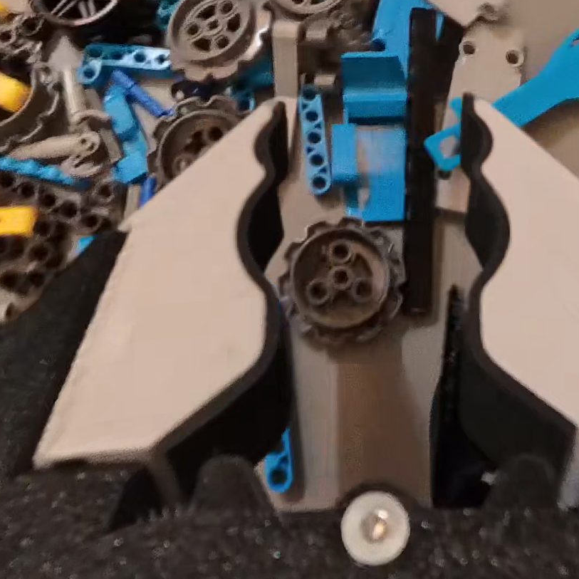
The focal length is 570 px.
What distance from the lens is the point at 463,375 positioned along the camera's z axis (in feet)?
0.255

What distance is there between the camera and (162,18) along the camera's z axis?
20.2 centimetres

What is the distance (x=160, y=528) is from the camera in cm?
6.0

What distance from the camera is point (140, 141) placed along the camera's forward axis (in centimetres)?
20.1

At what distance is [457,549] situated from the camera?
0.179 feet

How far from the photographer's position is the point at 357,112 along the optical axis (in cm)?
18.7
